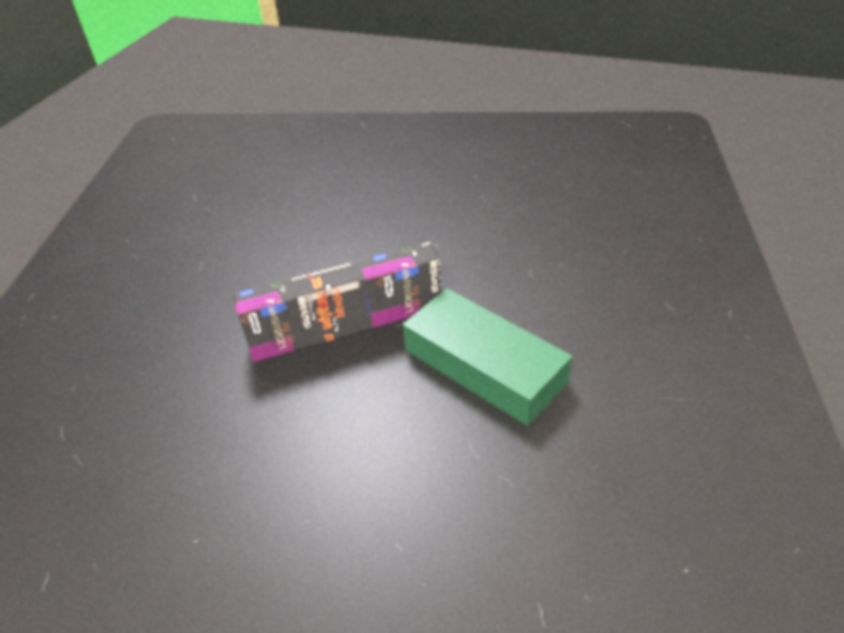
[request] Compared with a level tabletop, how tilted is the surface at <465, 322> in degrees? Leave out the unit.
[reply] 0
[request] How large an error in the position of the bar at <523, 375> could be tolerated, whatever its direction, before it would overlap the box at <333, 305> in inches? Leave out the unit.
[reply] 0.2
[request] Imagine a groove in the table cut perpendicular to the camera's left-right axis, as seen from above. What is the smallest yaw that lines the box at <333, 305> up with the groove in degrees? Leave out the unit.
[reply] 73
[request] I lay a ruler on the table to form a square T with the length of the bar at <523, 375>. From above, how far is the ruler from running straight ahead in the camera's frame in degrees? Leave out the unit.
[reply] 42
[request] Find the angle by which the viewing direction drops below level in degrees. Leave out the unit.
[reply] 44
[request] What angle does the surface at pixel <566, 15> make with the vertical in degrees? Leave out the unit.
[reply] 0
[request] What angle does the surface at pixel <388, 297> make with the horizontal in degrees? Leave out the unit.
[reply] 90
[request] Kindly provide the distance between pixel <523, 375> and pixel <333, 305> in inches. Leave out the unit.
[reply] 3.5
